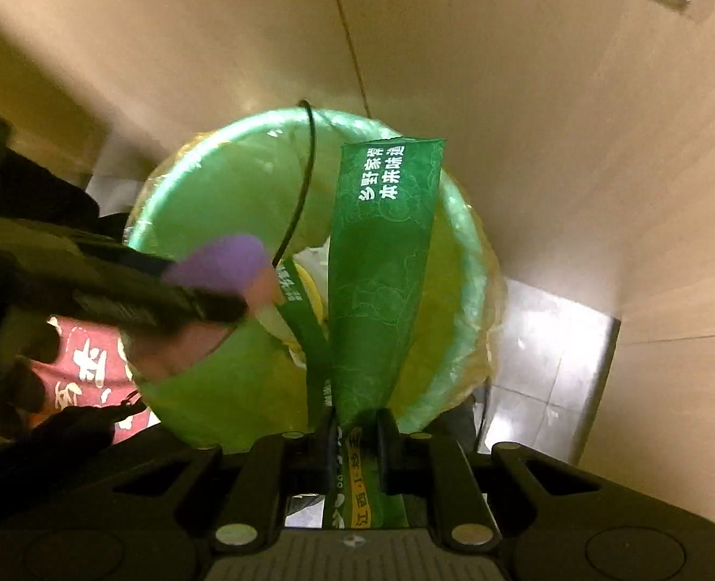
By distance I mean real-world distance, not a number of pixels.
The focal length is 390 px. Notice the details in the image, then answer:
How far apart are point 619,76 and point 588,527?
23.1 cm

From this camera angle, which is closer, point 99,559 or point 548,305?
point 99,559

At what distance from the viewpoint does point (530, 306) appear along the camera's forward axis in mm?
784

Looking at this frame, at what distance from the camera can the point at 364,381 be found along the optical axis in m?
0.135

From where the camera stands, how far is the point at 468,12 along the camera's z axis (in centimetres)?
17.9

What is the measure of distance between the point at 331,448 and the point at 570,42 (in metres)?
0.224

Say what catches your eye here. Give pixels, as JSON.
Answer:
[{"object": "long green wrapper", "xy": [381, 248]}, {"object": "red printed bag", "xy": [81, 373]}]

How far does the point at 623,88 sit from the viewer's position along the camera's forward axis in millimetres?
176

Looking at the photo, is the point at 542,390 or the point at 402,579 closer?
the point at 402,579

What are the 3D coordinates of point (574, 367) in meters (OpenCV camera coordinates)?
(0.467, 0.158, 0.760)

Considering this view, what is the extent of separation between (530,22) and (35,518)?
10.36 inches

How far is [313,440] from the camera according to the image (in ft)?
0.327

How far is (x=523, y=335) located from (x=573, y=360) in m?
0.128

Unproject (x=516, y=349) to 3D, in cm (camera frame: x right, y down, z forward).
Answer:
(34.0, 12.1, 80.2)

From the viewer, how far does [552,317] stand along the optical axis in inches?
30.30

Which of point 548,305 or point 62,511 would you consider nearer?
point 62,511

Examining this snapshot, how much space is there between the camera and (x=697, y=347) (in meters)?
0.394

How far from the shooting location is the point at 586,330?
2.444 ft
